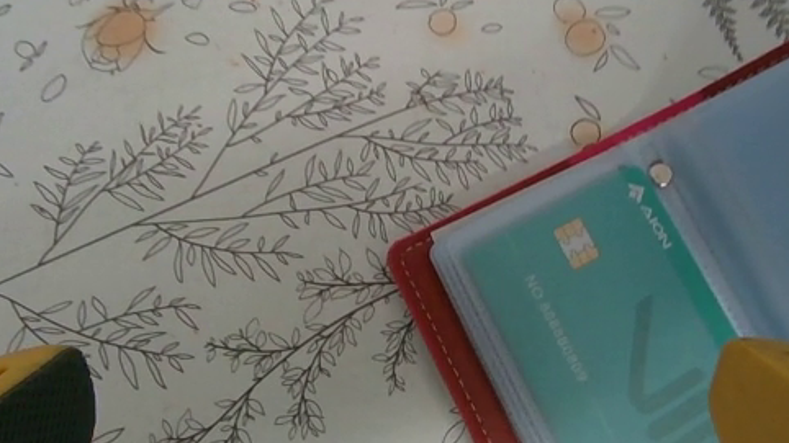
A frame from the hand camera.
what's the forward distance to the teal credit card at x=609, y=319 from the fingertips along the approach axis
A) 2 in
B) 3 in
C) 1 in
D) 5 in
A
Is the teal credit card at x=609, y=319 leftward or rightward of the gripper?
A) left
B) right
B
